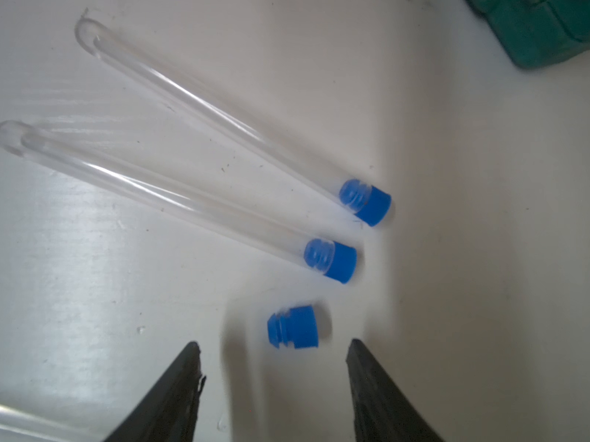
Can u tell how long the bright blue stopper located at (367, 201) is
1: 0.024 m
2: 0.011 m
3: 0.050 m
1: 0.024 m
